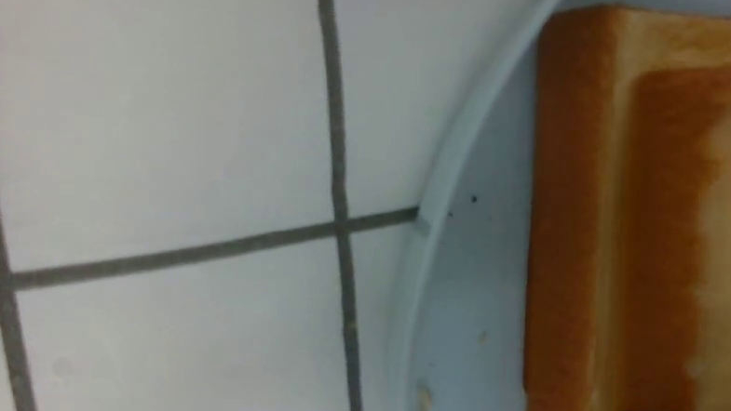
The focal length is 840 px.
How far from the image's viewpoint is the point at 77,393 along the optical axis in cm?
11.9

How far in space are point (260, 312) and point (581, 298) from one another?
0.05 m

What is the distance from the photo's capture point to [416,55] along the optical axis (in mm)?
137

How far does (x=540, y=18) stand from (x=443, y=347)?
0.186ft

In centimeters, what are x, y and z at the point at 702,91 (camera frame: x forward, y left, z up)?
(11.6, -4.6, 1.6)

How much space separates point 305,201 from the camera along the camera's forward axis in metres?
0.13

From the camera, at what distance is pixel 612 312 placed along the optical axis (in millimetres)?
127

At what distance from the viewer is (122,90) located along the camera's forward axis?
0.384ft

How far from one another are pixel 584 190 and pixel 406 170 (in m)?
0.03

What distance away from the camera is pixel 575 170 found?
134mm

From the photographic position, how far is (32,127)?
0.369ft

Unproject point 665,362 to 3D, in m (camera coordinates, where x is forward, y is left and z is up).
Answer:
(0.121, -0.044, -0.023)

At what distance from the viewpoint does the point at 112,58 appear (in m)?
0.12

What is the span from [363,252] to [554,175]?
0.03m

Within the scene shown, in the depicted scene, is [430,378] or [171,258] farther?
[430,378]

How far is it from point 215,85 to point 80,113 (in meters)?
0.02

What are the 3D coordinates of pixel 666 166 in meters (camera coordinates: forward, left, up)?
(0.120, -0.043, 0.006)

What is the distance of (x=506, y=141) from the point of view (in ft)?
0.47

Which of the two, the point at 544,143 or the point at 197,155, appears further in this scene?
the point at 544,143

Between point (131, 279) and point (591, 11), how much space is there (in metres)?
0.08
